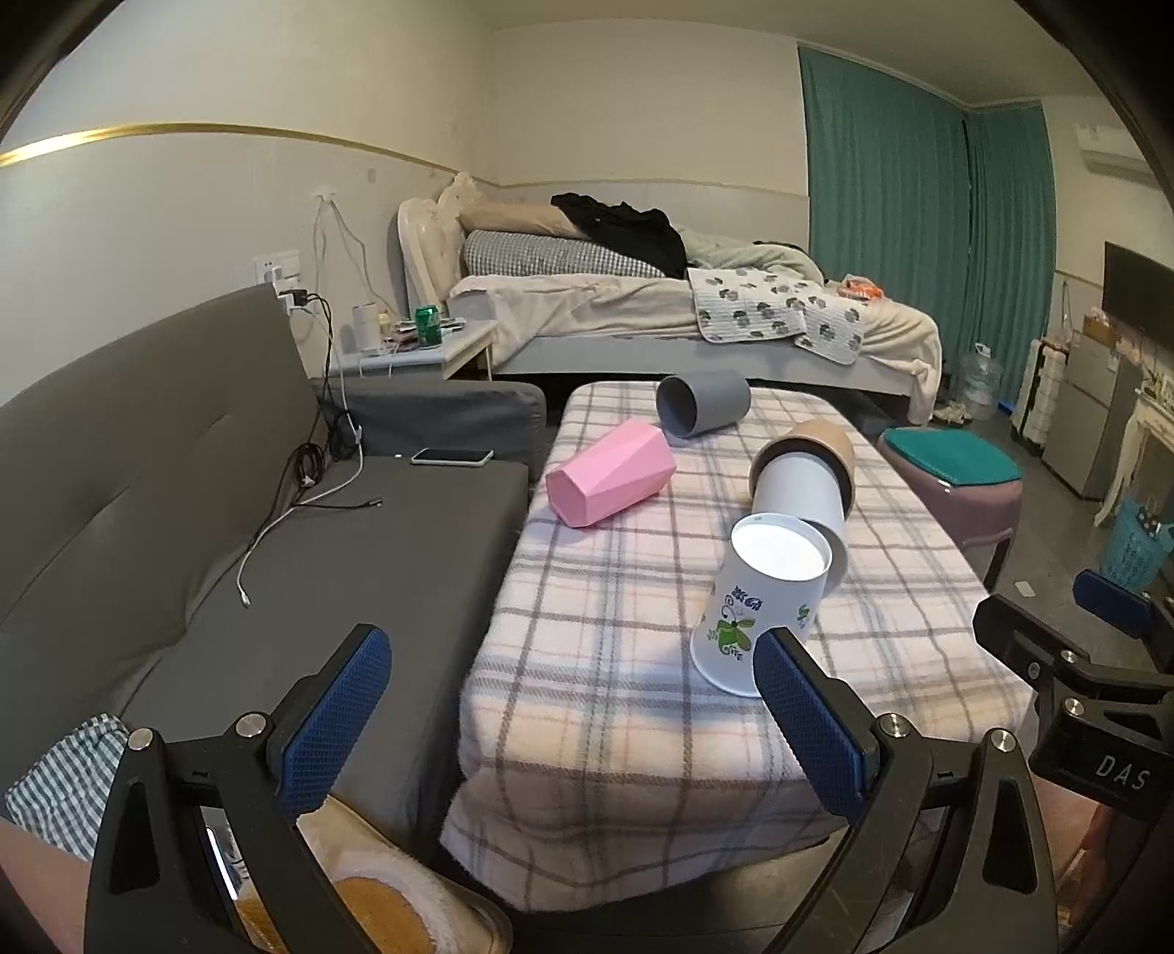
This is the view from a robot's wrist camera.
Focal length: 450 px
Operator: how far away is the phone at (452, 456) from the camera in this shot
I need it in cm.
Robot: 92.2 cm
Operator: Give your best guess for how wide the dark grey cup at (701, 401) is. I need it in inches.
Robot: 2.7 in
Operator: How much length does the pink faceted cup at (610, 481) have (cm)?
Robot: 11.0 cm
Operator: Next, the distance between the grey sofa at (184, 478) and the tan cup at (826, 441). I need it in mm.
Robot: 856 mm
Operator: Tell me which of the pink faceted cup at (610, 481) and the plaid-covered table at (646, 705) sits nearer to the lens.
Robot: the plaid-covered table
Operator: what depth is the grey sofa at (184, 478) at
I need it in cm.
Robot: 53.7 cm
